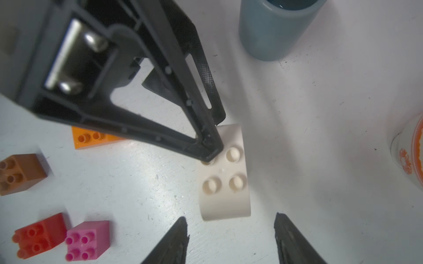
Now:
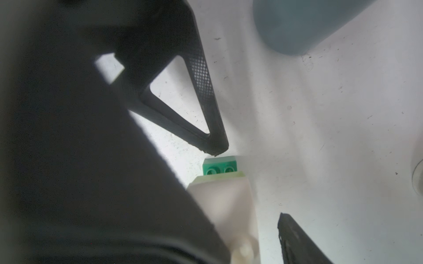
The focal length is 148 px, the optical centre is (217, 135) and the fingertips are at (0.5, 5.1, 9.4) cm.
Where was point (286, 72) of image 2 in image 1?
[268, 74]
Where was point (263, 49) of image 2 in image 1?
[249, 59]
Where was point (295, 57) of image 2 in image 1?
[274, 63]
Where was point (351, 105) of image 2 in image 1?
[325, 95]
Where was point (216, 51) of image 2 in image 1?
[215, 64]
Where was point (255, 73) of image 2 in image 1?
[245, 77]
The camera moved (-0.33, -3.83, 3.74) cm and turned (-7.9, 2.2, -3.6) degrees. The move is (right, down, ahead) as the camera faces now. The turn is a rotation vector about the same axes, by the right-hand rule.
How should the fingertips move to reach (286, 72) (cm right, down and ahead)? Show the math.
Same point in image 1: (268, 74)
Lens distortion: small, but non-square pixels can throw off triangulation
Depth by eye ~ 14.9 cm
Right of the camera ~ 6.9 cm
Down from the camera ~ -5.9 cm
From the fingertips = (right, down, depth) - fingertips = (6.9, -5.9, 14.9) - (0.5, 5.1, 9.4) = (6.4, -11.0, 5.5) cm
If I closed now, would that point be between the fingertips? no
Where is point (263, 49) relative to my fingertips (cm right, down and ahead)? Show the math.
Same point in image 1: (249, 59)
Lens distortion: small, but non-square pixels can throw off triangulation
Depth by eye ~ 14.5 cm
Right of the camera ~ 4.5 cm
Down from the camera ~ -7.9 cm
From the fingertips = (right, down, depth) - fingertips = (4.5, -7.9, 14.5) - (0.5, 5.1, 9.4) = (4.0, -13.0, 5.1) cm
If I closed now, would that point be between the fingertips? no
